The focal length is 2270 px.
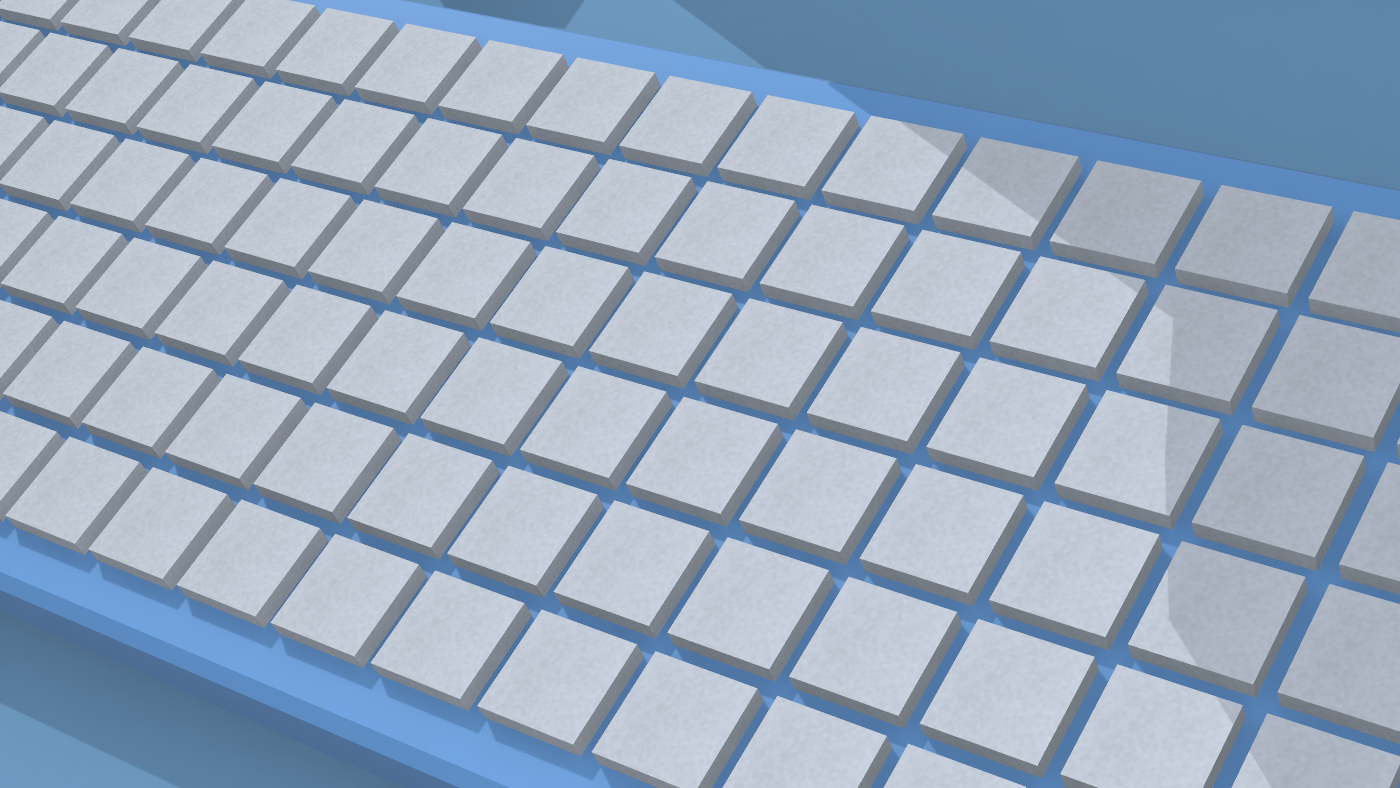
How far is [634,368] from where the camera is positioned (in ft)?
1.079

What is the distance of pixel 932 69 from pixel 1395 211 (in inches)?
3.71

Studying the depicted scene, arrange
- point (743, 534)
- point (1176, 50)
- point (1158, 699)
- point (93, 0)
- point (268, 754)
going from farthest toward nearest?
point (93, 0) → point (1176, 50) → point (268, 754) → point (743, 534) → point (1158, 699)

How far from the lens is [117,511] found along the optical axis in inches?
13.58

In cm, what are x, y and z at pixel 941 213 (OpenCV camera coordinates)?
(3.5, -2.6, 32.8)

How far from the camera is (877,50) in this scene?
0.384m

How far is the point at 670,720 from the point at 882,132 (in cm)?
10.3

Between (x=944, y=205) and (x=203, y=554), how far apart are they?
119mm

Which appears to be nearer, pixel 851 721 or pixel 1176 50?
pixel 851 721

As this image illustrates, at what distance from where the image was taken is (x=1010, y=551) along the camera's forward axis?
0.291m

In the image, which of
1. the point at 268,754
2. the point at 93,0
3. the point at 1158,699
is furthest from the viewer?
the point at 93,0

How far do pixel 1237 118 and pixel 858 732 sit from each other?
0.418ft

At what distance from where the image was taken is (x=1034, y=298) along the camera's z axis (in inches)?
12.30

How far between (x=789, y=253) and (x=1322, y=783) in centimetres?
11.6

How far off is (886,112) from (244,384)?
0.353ft

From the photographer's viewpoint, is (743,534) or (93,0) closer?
(743,534)

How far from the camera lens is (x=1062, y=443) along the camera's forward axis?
0.299 metres

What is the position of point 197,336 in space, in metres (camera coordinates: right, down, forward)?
(-0.080, -0.009, 0.361)

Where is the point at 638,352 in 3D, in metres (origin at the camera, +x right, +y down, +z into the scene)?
(-0.009, -0.006, 0.329)

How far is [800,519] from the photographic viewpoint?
0.301m

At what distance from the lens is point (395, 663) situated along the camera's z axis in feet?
1.004

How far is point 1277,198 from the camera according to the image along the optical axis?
1.019ft
